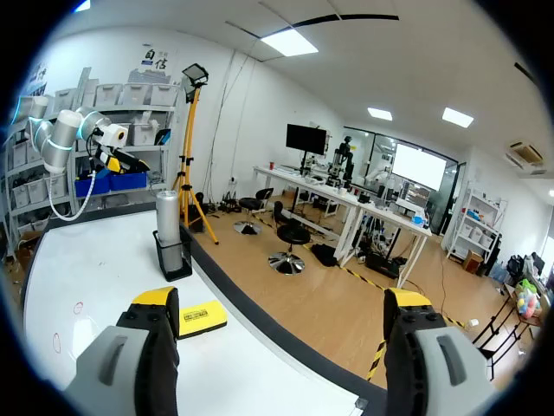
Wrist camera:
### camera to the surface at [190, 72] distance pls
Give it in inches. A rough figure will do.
46 inches

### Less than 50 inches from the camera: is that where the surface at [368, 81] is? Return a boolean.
false

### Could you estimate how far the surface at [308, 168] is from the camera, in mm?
3194 millimeters

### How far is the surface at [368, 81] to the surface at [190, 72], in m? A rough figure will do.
2.84 meters

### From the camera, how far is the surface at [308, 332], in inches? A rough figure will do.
42 inches

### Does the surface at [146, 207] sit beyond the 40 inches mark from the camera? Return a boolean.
false

